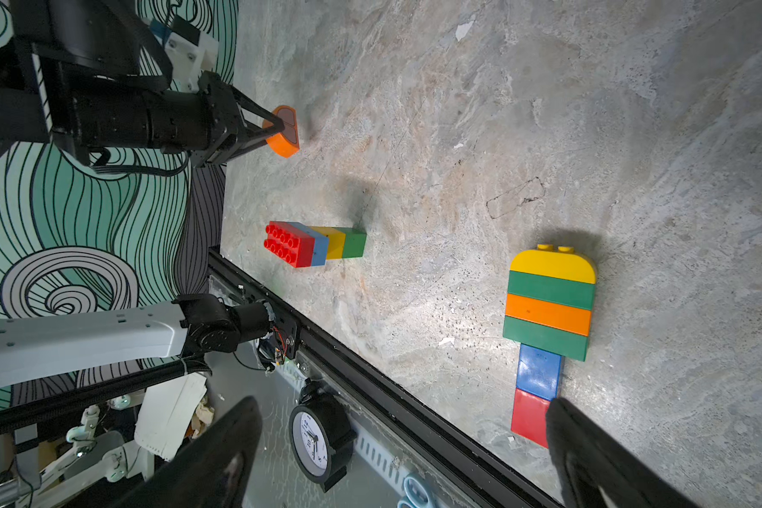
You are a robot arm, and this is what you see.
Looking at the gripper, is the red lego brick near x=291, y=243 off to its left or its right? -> left
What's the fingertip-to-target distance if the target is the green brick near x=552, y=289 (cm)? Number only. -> 18.8
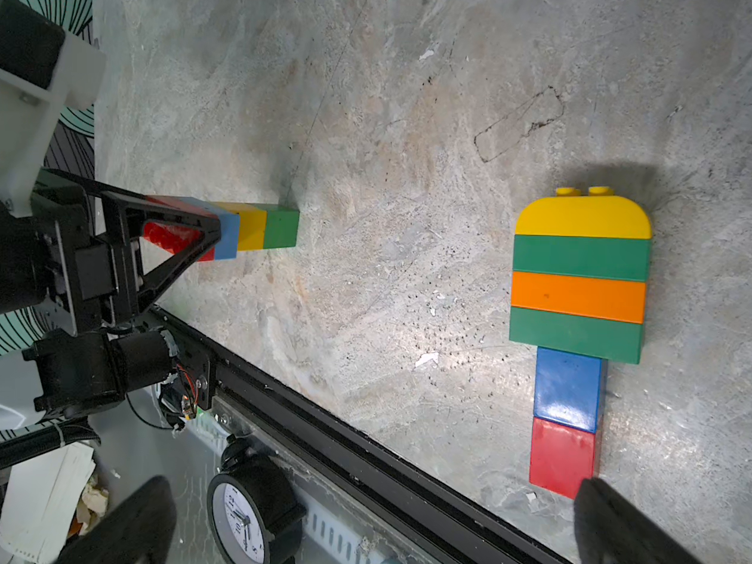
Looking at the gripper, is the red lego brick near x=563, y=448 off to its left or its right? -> right
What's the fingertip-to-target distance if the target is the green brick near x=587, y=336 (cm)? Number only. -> 16.1
